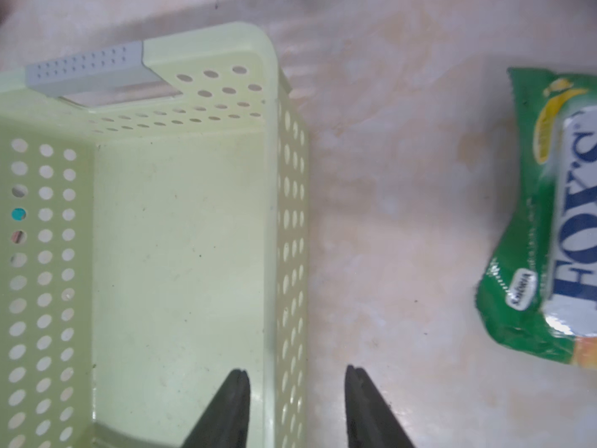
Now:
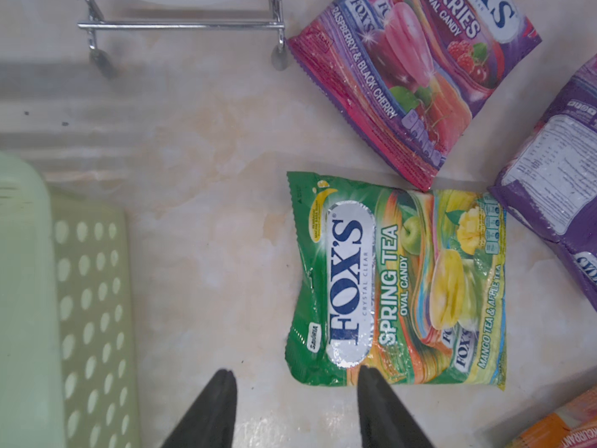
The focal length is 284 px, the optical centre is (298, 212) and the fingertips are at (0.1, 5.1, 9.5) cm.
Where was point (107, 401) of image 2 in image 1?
[292, 293]
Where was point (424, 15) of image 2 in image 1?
out of view
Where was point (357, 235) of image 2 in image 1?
out of view
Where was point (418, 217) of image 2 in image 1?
out of view
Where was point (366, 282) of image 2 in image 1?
out of view
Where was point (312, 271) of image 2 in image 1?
[531, 201]
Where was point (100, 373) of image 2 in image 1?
[290, 263]
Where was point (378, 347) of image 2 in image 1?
out of view
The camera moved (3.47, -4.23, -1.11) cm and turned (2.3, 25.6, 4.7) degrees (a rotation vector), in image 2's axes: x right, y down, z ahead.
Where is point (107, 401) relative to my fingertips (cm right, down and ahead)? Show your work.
Match in image 1: (292, 293)
Lens distortion: small, but non-square pixels can throw off triangulation
Depth by eye ~ 14.8 cm
Right of the camera ~ -10.0 cm
Down from the camera ~ 9.2 cm
Offset = (right, down, depth) - fingertips = (-10.0, 9.2, 14.8) - (0.1, 5.1, 9.5) = (-10.1, 4.1, 5.3) cm
Between the fingers? no
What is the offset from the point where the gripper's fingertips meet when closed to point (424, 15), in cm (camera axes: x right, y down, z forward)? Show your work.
Match in image 1: out of view, so can't triangulate
Depth by eye ~ 19.4 cm
Right of the camera ~ 8.6 cm
Down from the camera ~ -12.6 cm
Offset = (right, down, depth) - fingertips = (8.6, -12.6, 19.4) - (0.1, 5.1, 9.5) = (8.5, -17.7, 9.9) cm
Between the fingers? no
